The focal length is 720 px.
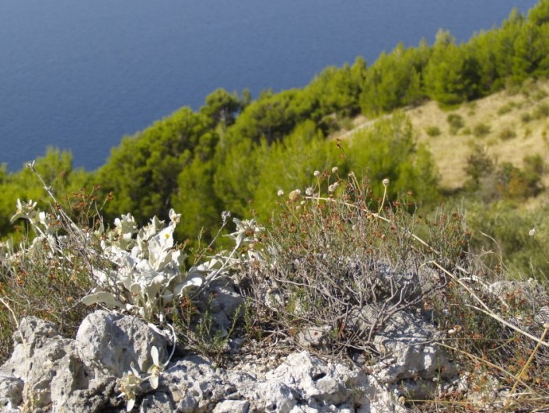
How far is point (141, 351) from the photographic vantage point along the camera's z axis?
105 inches

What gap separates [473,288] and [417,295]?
0.26 metres

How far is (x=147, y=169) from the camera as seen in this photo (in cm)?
2269

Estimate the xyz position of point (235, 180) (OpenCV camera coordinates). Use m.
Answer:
(-0.97, -0.63, 17.80)

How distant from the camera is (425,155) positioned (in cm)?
1981

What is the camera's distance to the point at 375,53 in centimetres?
4548

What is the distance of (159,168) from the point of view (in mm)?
22787

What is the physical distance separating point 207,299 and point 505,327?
4.18 ft

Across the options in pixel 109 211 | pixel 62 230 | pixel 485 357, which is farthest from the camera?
pixel 109 211

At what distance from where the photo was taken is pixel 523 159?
21.9 metres

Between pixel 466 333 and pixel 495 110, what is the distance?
87.0 ft

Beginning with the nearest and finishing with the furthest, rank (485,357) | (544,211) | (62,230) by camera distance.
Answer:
(485,357) → (62,230) → (544,211)

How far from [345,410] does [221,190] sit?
50.7 feet

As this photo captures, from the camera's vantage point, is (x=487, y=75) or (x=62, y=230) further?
(x=487, y=75)

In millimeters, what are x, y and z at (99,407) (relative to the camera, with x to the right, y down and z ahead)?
(-604, 697, 2494)

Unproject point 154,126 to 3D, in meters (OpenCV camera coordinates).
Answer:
(-4.18, -2.79, 25.28)

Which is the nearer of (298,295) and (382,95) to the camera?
(298,295)

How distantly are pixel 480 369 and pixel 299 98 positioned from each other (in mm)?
28731

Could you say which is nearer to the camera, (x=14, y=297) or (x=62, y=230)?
(x=14, y=297)

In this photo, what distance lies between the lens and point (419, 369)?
2777 millimetres

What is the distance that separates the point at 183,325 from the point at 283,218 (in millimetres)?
757

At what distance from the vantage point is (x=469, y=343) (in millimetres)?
2868

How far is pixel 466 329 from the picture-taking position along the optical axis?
2.88 meters
